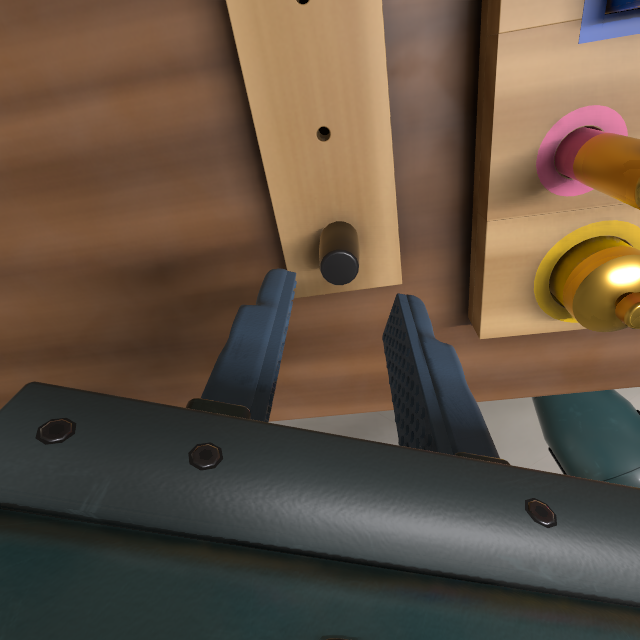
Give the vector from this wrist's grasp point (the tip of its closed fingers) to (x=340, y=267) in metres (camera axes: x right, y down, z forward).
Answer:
(0.001, -0.017, 0.025)

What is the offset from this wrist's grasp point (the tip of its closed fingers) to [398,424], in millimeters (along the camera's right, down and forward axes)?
(14, 35, -36)

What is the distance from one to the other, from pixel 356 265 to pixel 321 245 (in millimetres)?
23

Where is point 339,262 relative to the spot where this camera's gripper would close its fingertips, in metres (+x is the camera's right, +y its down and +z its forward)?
(0.001, -0.019, 0.023)

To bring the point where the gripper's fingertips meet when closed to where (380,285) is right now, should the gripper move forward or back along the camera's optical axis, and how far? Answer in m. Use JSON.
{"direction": "forward", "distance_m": 0.068}

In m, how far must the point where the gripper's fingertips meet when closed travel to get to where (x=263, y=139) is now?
0.089

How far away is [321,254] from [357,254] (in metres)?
0.016

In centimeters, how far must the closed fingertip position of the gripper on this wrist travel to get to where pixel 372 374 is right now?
14.3

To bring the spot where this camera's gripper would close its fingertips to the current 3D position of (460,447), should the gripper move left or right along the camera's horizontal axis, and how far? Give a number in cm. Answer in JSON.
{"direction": "right", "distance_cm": 2.2}

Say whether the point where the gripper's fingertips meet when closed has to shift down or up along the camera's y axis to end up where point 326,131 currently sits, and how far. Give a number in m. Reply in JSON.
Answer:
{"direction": "up", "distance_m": 0.087}

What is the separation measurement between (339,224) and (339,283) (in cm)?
3.5

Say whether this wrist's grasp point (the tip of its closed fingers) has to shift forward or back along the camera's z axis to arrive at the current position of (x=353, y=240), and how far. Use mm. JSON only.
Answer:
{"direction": "forward", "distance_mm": 35}

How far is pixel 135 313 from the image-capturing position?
267 mm

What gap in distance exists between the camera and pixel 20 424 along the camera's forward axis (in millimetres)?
56

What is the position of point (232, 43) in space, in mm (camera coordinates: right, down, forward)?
(-40, -127, 188)

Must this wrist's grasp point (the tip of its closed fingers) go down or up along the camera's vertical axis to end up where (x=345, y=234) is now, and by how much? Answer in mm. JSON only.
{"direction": "up", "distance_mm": 34}

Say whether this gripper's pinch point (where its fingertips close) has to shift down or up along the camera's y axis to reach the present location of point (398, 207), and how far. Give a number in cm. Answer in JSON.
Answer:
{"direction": "up", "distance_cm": 5.6}

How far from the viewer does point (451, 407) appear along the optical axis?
0.097 metres

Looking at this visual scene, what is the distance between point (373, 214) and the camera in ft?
0.659

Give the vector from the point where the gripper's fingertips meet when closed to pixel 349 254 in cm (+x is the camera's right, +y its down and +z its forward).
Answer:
(0.5, -2.2, 2.2)
